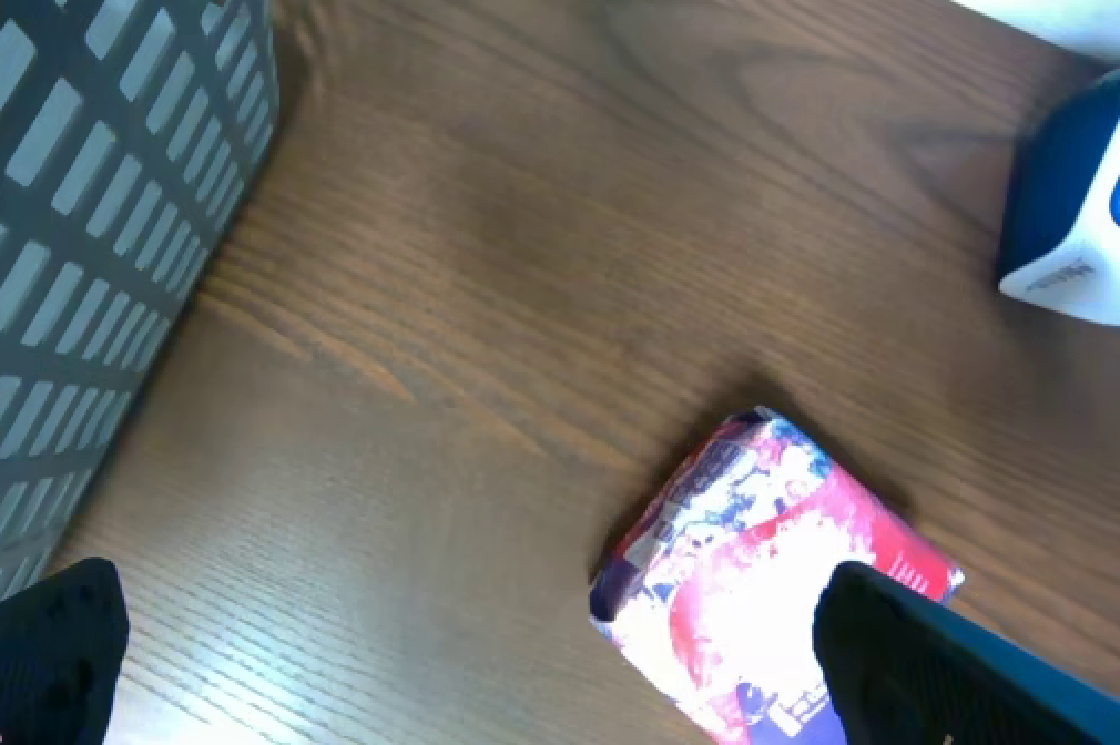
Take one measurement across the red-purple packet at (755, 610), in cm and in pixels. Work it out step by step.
Physical span ≈ 12.7 cm
Opposite edges: (676, 702), (862, 488)
Span in the image = √((862 - 676)² + (702 - 488)²) = 284 px
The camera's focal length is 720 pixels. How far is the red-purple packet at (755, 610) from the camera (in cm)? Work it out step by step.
Distance from the camera = focal length × physical span / span in the image = 720 × 12.7 / 284 = 32.2 cm
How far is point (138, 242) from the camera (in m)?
0.249
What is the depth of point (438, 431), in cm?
37.8
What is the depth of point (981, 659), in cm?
6.7
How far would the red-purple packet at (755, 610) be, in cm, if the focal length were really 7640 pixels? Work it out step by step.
Distance from the camera = focal length × physical span / span in the image = 7640 × 12.7 / 284 = 341.6 cm
